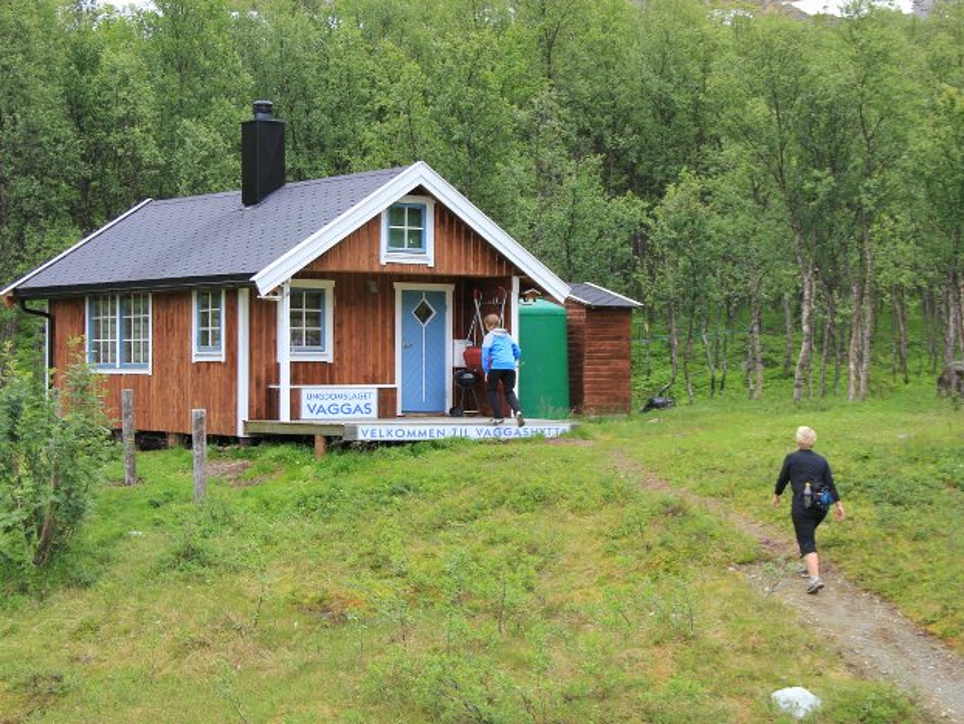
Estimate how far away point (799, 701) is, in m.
9.898
